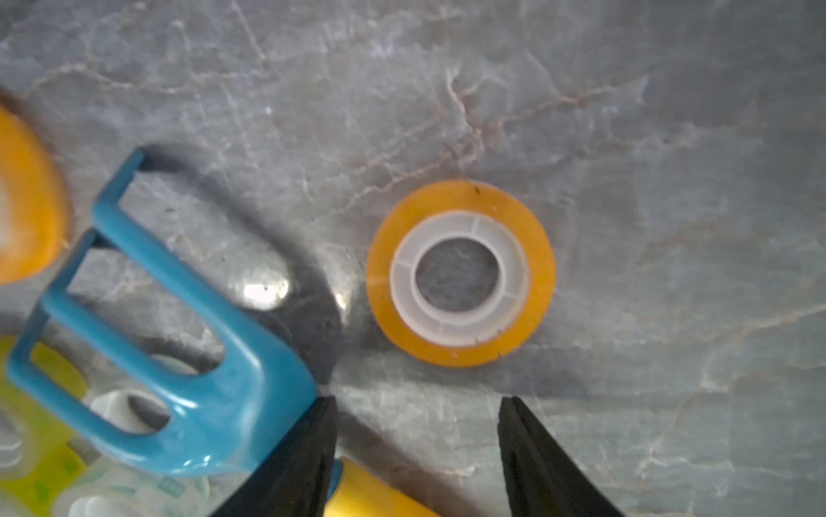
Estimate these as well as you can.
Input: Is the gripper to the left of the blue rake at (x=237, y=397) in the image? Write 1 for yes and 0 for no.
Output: 0
